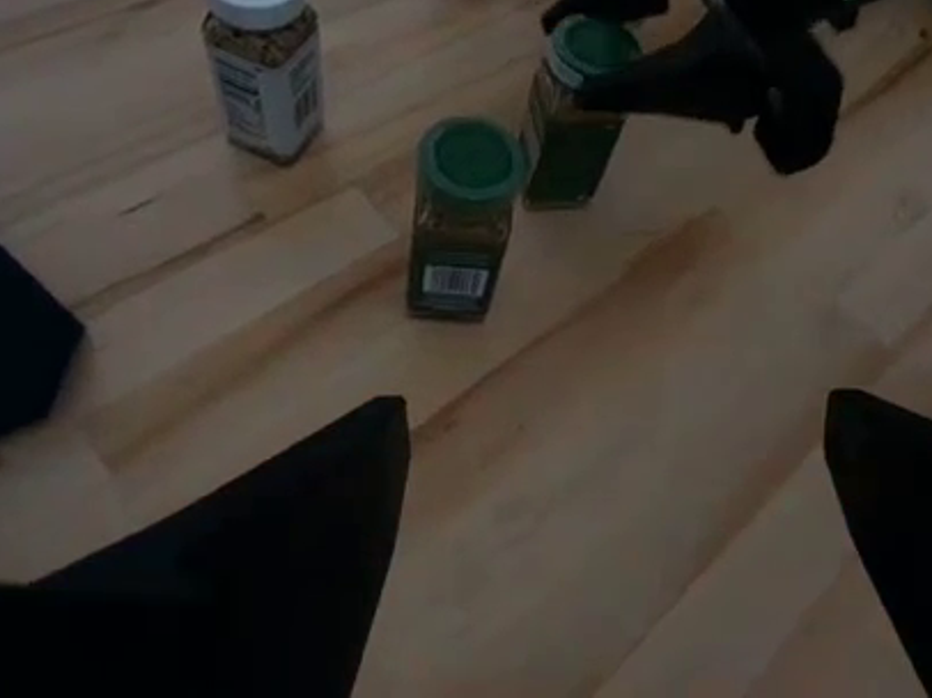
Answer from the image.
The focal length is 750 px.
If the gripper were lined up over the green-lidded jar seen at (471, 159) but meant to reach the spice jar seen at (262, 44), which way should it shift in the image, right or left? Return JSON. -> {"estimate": "left"}
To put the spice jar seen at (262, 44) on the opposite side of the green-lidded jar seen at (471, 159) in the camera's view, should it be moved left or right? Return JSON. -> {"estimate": "right"}
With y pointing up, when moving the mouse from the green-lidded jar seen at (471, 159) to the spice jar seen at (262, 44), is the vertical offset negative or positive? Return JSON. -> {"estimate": "positive"}
